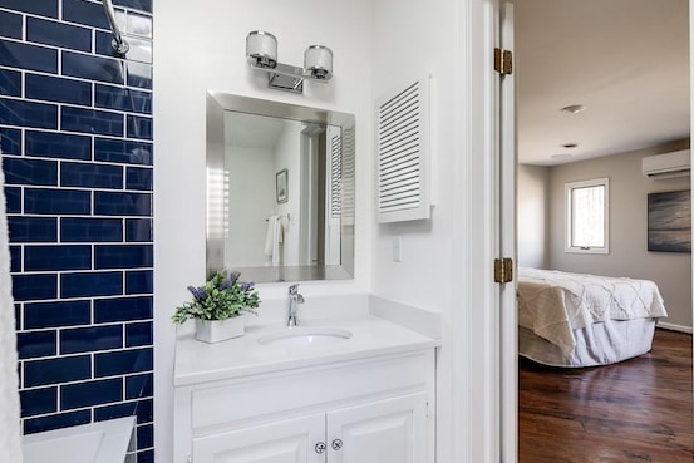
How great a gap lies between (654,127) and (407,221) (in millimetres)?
4372

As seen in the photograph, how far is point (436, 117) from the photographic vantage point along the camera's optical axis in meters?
1.58

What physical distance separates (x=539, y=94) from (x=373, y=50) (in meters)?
2.16

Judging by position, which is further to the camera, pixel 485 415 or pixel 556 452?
pixel 556 452

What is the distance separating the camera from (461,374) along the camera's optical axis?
4.73ft

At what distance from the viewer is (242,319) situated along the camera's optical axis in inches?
66.9

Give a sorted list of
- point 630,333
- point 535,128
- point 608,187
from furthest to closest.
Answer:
point 608,187 > point 535,128 > point 630,333

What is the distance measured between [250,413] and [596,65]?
329cm

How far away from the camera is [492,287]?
1.44 metres

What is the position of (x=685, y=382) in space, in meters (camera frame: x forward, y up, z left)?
(3.28, -1.25, -2.82)

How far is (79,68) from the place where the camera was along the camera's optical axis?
1499 mm

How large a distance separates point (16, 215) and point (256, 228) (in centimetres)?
86

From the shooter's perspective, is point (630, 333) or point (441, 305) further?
point (630, 333)

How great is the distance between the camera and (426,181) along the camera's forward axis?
1561 millimetres

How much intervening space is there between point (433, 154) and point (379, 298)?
2.56ft

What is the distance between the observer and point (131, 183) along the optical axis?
160 cm

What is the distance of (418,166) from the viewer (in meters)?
1.61

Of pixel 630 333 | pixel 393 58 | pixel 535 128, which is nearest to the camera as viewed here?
pixel 393 58

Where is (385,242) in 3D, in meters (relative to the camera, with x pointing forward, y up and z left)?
(1.99, -0.05, -0.19)

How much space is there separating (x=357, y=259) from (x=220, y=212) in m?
0.72

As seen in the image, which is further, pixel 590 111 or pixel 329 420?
pixel 590 111

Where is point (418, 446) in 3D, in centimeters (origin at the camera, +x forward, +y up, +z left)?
(155, -82, -27)

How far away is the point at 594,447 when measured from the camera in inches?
90.3
